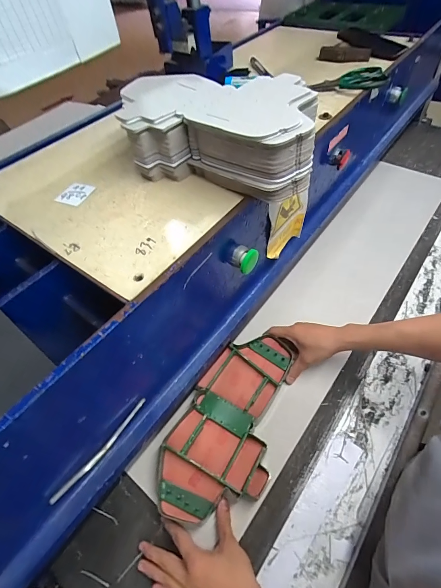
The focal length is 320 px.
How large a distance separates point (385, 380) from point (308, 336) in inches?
7.74

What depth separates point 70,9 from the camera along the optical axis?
518mm

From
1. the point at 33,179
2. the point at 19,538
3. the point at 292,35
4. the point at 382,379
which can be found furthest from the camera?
the point at 292,35

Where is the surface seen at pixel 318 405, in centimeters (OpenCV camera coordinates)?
(17.7, 20.0, 57.2)

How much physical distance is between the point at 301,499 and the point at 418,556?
0.23 meters

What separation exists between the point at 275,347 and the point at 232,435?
0.574 ft

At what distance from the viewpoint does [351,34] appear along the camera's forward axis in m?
0.76

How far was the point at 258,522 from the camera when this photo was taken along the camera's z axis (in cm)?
47.7

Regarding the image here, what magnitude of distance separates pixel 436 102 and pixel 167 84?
1638 mm

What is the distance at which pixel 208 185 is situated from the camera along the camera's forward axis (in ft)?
1.56

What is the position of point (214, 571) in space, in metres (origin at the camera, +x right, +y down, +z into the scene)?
(-0.008, 0.351, 0.409)

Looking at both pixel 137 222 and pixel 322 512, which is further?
pixel 322 512

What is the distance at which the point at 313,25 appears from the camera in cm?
86.1

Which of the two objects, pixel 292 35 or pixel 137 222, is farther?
pixel 292 35

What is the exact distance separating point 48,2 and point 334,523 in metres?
0.92

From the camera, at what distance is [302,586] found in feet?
1.48

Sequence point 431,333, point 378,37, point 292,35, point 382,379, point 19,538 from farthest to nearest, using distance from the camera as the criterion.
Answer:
point 292,35 → point 378,37 → point 382,379 → point 431,333 → point 19,538

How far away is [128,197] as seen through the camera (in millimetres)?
474

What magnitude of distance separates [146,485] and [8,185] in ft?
1.74

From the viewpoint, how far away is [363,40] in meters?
0.72

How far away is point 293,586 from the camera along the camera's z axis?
45.3 cm

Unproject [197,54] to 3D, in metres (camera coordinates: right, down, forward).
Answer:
(-0.048, -0.511, 0.669)

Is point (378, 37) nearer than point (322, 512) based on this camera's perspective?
No
